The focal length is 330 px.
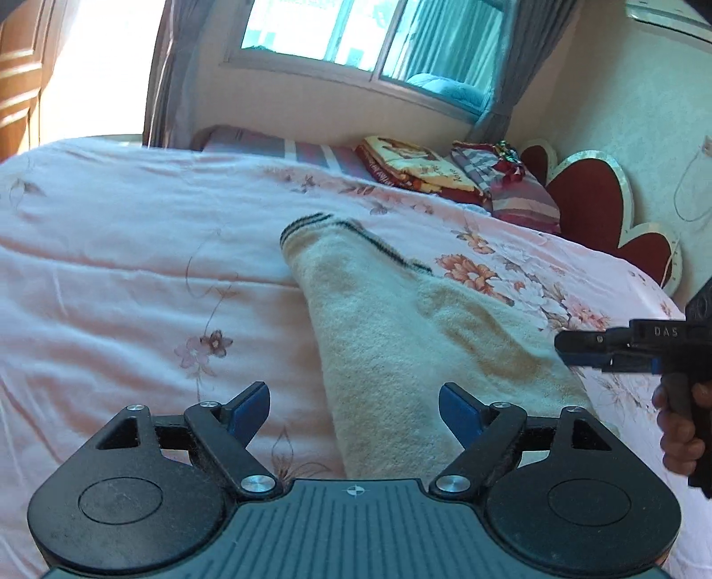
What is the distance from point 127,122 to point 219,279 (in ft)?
8.338

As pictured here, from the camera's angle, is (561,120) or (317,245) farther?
(561,120)

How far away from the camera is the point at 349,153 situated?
176.5 cm

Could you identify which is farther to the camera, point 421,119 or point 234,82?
point 421,119

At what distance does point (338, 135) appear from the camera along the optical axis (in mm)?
1780

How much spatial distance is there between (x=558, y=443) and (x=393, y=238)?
0.371 metres

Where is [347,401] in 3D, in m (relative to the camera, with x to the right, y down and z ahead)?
(-0.004, 0.048, 0.169)

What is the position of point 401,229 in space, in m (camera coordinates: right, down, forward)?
(0.062, -0.108, 0.446)

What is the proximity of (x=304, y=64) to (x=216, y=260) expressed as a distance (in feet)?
5.929

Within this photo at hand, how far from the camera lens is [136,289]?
0.729ft

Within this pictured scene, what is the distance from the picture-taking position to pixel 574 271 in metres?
0.587

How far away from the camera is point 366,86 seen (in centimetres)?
163.2

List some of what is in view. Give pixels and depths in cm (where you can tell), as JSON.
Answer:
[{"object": "window", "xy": [356, 26]}, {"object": "cream sweater", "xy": [392, 338], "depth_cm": 19.9}, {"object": "red heart-shaped headboard", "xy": [592, 196], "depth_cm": 150.1}]

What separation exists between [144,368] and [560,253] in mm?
763

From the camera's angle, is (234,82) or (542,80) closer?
(234,82)

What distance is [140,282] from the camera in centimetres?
22.9

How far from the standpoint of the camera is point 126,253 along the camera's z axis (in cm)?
24.5

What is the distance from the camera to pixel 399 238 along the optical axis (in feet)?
1.394
